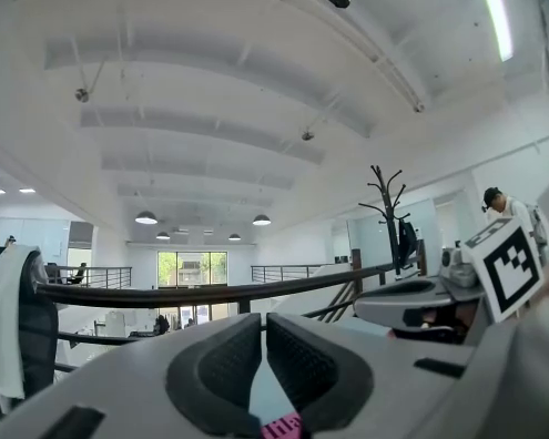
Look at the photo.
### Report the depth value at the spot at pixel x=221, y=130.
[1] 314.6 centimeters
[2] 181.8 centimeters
1

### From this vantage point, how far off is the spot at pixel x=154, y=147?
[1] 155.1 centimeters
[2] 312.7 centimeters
2

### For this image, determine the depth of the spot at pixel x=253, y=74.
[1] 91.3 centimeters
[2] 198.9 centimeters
2

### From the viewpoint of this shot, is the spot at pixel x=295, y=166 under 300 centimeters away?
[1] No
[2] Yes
1

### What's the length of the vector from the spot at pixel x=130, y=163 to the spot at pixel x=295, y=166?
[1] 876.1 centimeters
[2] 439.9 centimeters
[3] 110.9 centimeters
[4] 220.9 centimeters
2

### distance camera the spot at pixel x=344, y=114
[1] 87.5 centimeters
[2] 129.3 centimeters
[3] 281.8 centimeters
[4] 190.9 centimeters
3

